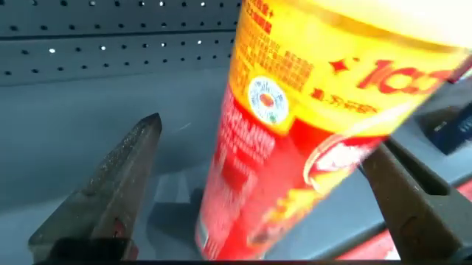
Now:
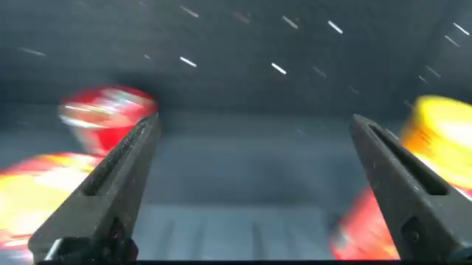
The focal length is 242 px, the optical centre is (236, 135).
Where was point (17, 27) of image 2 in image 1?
out of view
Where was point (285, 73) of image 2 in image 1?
out of view
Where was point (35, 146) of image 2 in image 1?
out of view
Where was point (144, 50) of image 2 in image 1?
out of view
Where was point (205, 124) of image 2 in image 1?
out of view
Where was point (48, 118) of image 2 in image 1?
out of view
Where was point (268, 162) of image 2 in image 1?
[112, 106]
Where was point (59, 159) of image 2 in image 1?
out of view
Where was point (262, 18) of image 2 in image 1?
out of view
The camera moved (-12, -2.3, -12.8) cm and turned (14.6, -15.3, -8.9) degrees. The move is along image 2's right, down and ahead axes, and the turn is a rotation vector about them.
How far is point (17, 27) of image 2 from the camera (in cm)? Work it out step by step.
Same point in image 1: out of view, so can't triangulate
Depth ≈ 32.0 cm
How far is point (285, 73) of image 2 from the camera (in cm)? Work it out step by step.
Same point in image 1: out of view, so can't triangulate
Depth ≈ 41.0 cm
